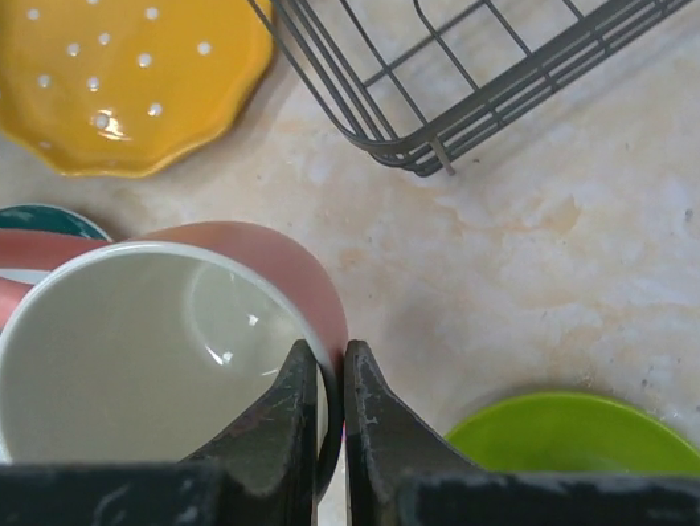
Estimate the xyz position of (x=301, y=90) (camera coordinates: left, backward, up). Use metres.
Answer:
(0.029, -0.341, 0.102)

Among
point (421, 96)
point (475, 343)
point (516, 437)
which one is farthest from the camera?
point (421, 96)

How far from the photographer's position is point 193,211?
34.8 centimetres

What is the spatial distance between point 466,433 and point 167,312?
16.2 cm

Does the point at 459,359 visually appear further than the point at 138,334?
Yes

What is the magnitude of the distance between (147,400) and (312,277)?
0.063 metres

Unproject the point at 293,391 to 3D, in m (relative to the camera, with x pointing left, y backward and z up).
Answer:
(0.010, -0.104, -0.024)

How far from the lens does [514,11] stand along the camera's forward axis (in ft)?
1.025

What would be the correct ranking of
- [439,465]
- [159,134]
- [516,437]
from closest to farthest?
[439,465] → [516,437] → [159,134]

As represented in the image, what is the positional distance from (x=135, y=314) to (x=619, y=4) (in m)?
0.182

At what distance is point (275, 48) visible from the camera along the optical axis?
1.146 ft

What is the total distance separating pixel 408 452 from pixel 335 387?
1.25 inches

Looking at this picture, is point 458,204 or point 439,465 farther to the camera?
point 458,204

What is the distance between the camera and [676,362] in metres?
0.265

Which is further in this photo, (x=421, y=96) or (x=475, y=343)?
(x=421, y=96)

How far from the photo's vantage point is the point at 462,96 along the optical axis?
12.30 inches

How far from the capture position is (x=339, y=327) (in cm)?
14.5

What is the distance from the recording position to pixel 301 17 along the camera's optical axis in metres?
0.347

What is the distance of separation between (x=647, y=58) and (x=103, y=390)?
292 millimetres

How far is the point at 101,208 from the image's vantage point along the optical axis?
0.367 meters

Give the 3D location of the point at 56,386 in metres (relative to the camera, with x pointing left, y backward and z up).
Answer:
(0.074, -0.142, -0.031)

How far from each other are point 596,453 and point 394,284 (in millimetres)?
127

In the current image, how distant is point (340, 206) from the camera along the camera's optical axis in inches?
12.71
